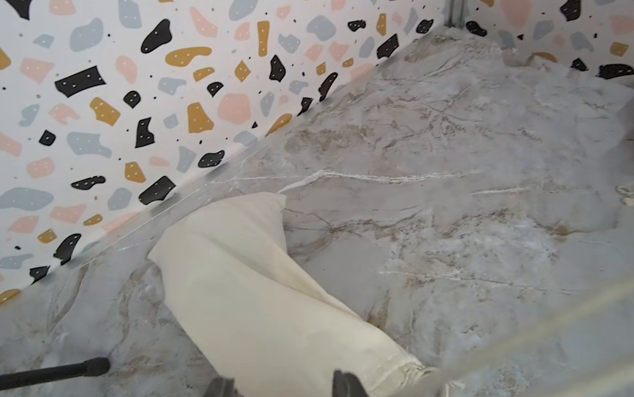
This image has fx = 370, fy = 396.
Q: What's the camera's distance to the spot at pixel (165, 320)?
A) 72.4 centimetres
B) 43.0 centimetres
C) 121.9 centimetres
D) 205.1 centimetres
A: B) 43.0 centimetres
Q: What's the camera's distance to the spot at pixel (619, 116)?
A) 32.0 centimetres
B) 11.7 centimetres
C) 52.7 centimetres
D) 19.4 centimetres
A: C) 52.7 centimetres
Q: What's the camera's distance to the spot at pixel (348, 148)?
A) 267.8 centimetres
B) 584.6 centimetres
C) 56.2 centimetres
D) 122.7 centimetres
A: C) 56.2 centimetres
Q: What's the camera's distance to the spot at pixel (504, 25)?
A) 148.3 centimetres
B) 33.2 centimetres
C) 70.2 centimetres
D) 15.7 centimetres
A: C) 70.2 centimetres
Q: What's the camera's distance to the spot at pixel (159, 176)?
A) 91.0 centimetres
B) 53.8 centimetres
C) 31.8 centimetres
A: B) 53.8 centimetres
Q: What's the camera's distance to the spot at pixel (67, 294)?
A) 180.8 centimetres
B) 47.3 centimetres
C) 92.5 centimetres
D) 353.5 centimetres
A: B) 47.3 centimetres
